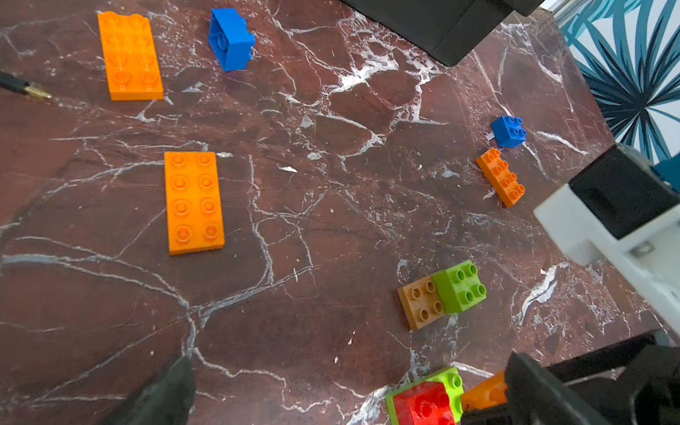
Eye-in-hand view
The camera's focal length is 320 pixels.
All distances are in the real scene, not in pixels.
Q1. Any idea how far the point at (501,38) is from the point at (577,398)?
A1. 0.585 m

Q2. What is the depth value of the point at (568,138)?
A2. 0.503 m

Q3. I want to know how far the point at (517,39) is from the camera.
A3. 0.548 m

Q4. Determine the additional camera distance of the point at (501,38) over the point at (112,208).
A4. 0.316 m

